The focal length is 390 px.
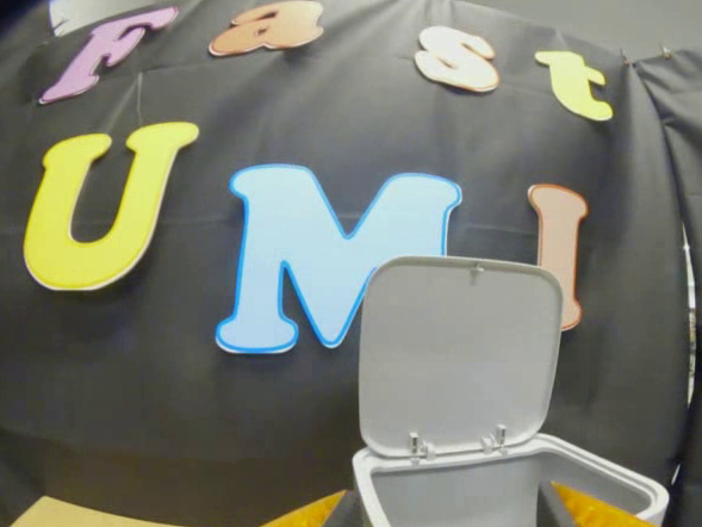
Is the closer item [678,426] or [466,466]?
[466,466]

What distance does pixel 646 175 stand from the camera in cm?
76.5

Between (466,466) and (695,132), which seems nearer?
(466,466)

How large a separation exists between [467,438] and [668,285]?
28.70 inches

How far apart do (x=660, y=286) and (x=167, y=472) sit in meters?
1.119

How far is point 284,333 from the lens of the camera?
588mm

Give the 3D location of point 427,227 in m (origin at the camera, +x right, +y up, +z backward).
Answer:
(0.129, 0.073, -0.650)

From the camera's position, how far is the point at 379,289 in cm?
34.5

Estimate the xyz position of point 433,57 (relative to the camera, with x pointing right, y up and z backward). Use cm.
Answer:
(15.9, 58.6, -80.5)

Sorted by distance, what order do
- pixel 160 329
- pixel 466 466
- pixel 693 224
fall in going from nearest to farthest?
pixel 466 466, pixel 160 329, pixel 693 224

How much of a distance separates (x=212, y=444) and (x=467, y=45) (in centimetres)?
114.8

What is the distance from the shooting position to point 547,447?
304mm

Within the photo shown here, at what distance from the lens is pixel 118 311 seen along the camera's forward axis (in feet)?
1.814

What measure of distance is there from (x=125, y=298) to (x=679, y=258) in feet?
3.921

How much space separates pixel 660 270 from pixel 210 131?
1027 millimetres

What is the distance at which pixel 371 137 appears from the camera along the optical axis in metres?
0.703

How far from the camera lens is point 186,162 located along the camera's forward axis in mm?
628

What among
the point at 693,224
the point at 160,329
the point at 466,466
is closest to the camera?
the point at 466,466

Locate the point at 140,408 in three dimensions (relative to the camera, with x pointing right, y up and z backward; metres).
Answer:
(-0.367, -0.242, -0.524)

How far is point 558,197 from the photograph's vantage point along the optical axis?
2.450 feet

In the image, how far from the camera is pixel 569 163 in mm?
781

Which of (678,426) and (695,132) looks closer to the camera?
(678,426)

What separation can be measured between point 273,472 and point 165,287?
1.245 ft
